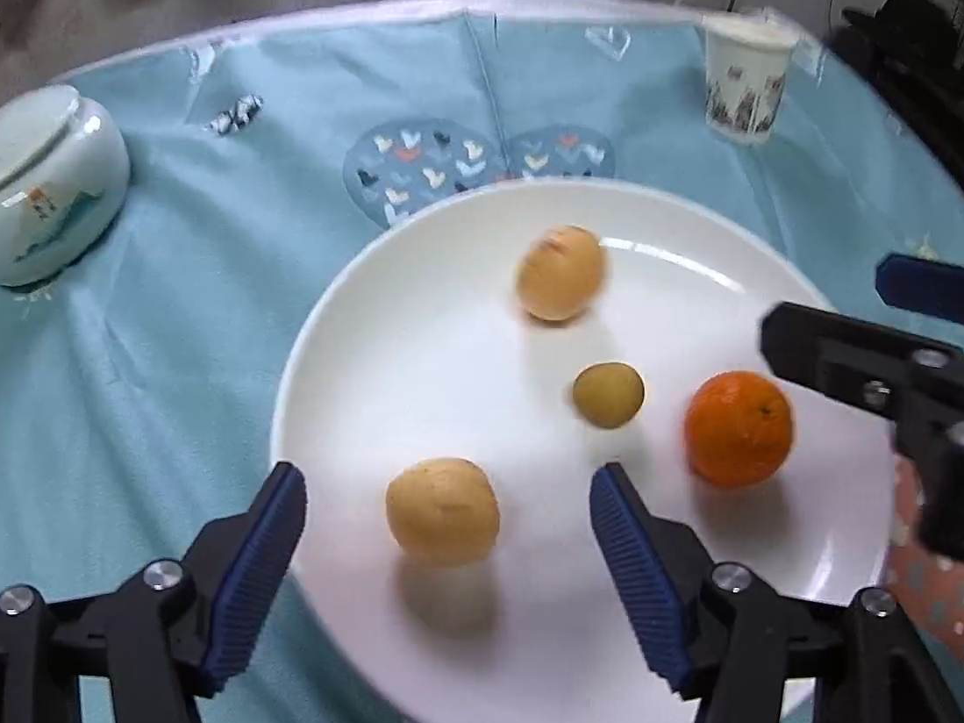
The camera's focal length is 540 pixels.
The bright orange mandarin stays put; if you carried the white plate near (418, 357) there, would you move it right or left across the image?
A) left B) right
B
Starting from the white plate near (418, 357), which way in the image do you go to reach the pale yellow fruit near (443, 508): up or down?
A) down B) up
A
Would a 8.4 cm gap between the fingers be too small for the pale yellow fruit near (443, 508)?
A) No B) Yes
A
To bring the bright orange mandarin to the pale yellow fruit near (443, 508), is the motion to the right or to the left in the image?
A) left B) right
A
